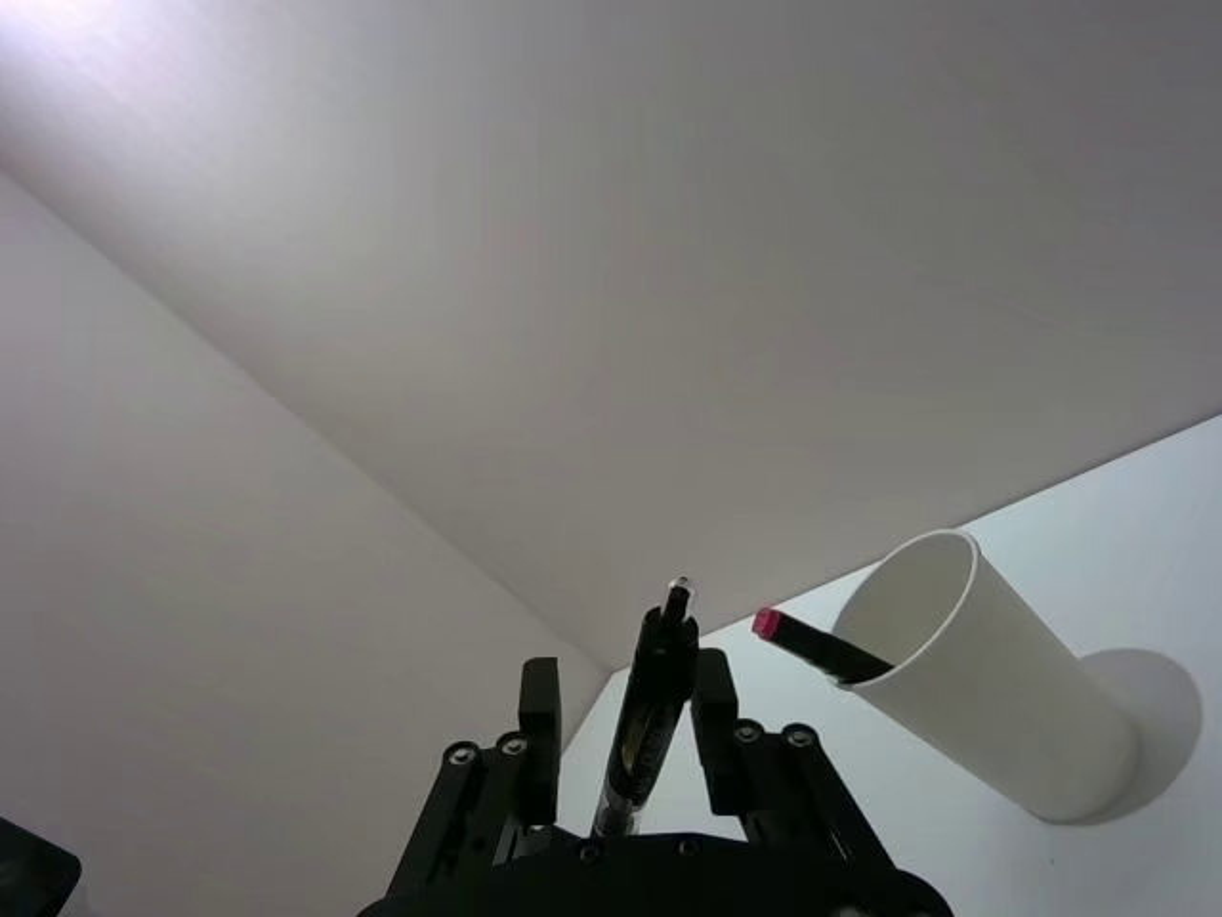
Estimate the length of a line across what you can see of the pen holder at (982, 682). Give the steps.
Actual size ≈ 7.1 cm
Edges: (926, 742), (1053, 632)
Apparent size = √((1053 - 926)² + (742 - 632)²) = 168 px
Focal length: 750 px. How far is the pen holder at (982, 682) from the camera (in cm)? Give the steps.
Distance = focal length · actual size / apparent size = 750 · 7.1 / 168 = 31.7 cm
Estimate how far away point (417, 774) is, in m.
0.89
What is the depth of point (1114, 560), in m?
0.41
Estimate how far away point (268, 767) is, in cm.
82.2
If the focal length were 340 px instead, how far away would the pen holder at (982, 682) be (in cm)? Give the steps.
Distance = focal length · actual size / apparent size = 340 · 7.1 / 168 = 14.4 cm
